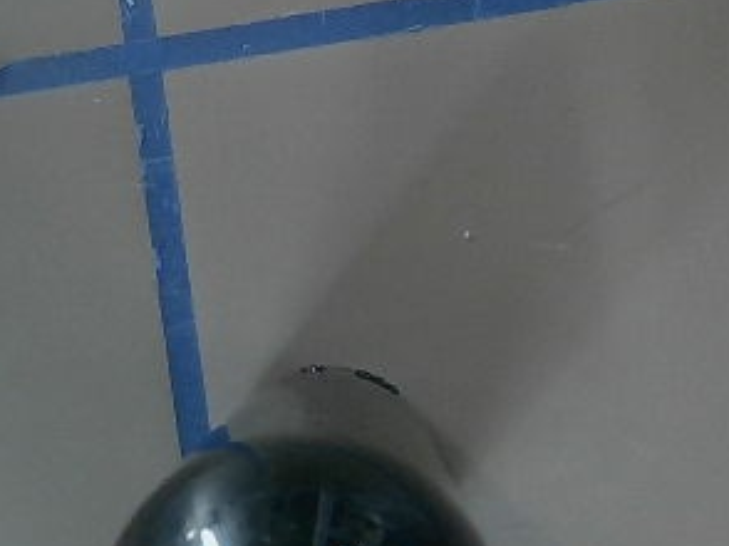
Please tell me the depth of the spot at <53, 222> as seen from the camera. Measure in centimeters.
The camera is 34.1 centimeters from the spot at <53, 222>.

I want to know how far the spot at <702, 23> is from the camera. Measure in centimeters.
It's 33.7 centimeters away.

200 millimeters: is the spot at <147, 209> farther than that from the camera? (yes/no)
Yes

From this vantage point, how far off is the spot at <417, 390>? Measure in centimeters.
Approximately 34.2 centimeters.

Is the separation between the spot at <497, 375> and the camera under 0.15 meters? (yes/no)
No

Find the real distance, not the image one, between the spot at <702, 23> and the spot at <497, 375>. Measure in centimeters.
Looks like 11.5 centimeters.

